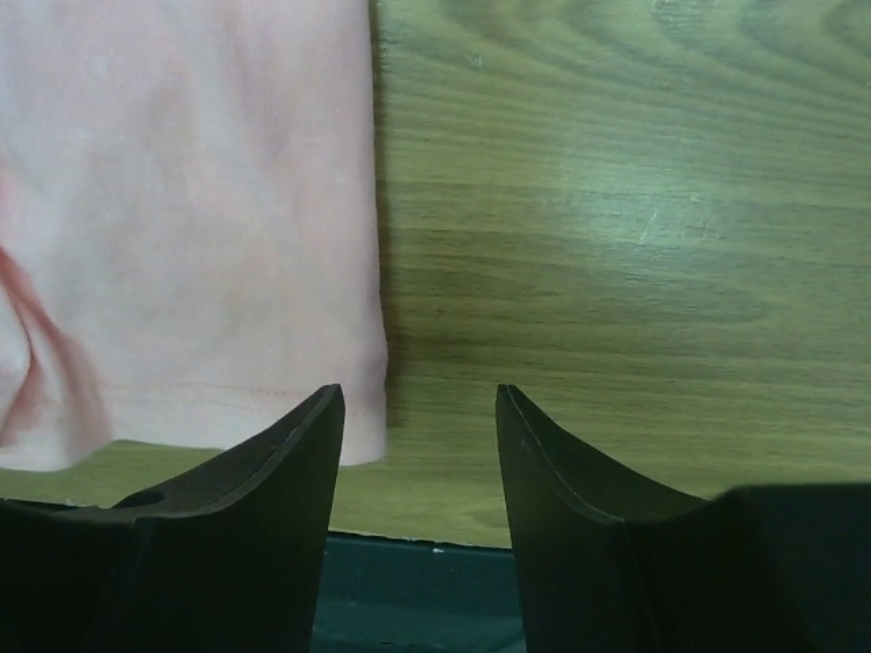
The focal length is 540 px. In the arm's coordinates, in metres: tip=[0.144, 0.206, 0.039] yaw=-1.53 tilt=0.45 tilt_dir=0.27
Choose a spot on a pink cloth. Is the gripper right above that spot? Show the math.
Pink cloth: at (188, 234)
Spot straight below the gripper: (429, 351)
Gap right in the picture ≈ -0.072 m
Gap up in the picture ≈ 0.039 m
Picture right, in the arm's axes = (cos(yaw), sin(yaw)) = (cos(-1.53), sin(-1.53)) = (0.041, -0.999)
Picture up, in the arm's axes = (-sin(yaw), cos(yaw)) = (0.999, 0.041)
Move = gap right * picture right + gap up * picture up = -0.072 * (0.041, -0.999) + 0.039 * (0.999, 0.041) = (0.036, 0.074) m
Target = tip + move = (0.144, 0.206) + (0.036, 0.074) = (0.180, 0.280) m
Distance to move = sqrt(0.036^2 + 0.074^2) = 0.082 m
Lined up (within 0.02 m)? 0.082 >= 0.02, so no
